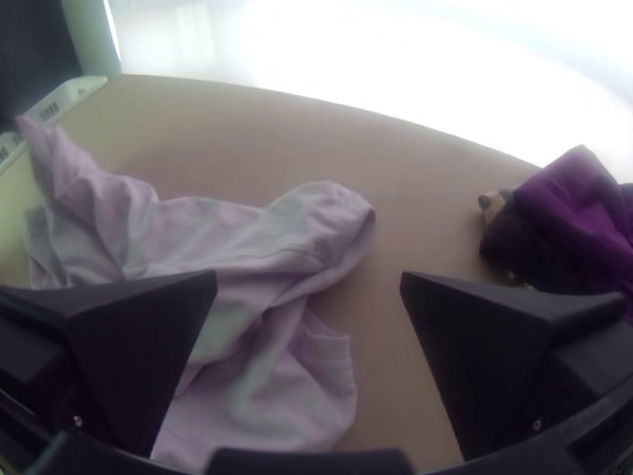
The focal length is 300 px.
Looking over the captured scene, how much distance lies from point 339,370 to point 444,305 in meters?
0.180

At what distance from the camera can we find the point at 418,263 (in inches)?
11.72

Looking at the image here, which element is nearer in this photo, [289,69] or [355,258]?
[355,258]

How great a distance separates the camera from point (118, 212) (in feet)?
0.795

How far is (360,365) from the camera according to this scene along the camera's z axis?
241 millimetres

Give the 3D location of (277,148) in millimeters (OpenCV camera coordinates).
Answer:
(-55, -125, 409)

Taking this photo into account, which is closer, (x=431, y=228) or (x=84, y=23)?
(x=431, y=228)

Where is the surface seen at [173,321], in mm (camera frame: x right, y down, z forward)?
(-39, 24, 75)

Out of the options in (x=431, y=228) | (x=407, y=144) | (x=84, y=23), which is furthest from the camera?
(x=84, y=23)

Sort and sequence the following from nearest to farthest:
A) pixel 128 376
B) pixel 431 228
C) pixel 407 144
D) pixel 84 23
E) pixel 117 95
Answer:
1. pixel 128 376
2. pixel 431 228
3. pixel 407 144
4. pixel 117 95
5. pixel 84 23

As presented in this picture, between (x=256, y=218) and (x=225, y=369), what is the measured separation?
0.131 m

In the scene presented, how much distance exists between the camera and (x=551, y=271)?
0.219 m

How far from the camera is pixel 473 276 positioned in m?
0.284

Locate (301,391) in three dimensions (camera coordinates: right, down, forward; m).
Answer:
(-0.012, 0.126, 0.222)

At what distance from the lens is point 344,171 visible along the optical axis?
377mm

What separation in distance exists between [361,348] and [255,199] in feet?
0.680

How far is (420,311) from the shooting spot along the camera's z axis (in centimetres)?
9.6

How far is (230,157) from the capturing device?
15.72 inches

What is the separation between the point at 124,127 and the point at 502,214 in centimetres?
62.8

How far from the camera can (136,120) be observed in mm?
482

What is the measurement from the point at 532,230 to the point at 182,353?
29.8 centimetres

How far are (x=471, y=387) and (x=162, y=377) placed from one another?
0.273ft

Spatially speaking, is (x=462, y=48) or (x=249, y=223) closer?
(x=249, y=223)
